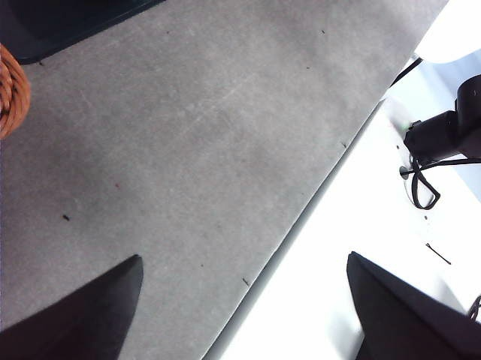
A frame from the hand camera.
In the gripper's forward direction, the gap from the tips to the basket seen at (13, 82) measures 10.0 cm.
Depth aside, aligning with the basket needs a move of 13.5 cm to the left and 5.5 cm up.
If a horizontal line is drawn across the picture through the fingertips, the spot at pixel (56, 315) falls below it.
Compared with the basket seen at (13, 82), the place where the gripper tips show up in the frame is lower.
